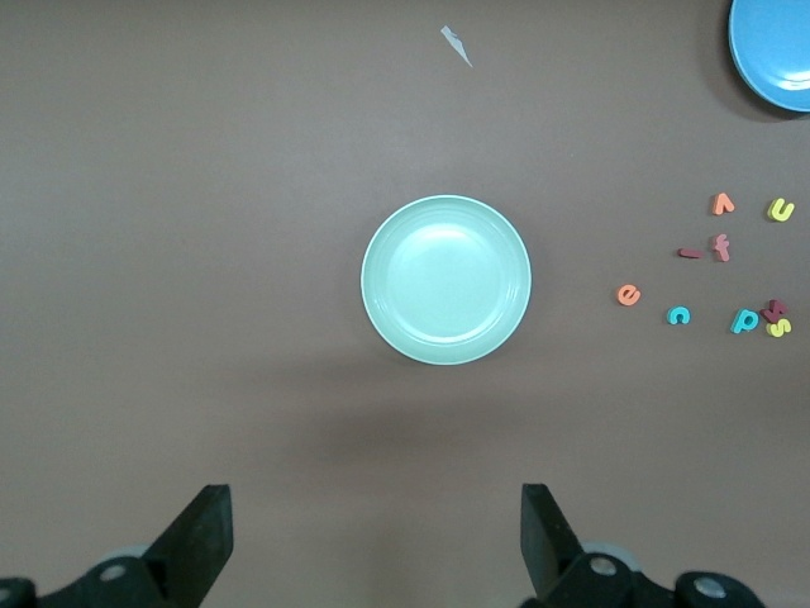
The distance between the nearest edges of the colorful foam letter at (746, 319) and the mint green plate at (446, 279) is 26.4 cm.
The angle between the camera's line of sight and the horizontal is 83 deg.
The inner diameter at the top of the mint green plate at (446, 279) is 18.5 cm.
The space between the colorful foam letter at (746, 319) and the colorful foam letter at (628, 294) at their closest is 12.3 cm.
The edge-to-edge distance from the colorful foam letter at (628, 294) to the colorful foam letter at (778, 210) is 17.8 cm.
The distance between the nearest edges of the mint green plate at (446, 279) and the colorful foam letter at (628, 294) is 11.3 cm.
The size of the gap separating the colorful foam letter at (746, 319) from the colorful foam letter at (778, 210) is 10.9 cm.
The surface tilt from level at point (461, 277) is 1 deg.
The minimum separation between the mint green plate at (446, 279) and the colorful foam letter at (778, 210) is 30.0 cm.
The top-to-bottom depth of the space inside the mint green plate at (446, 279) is 2.1 cm.
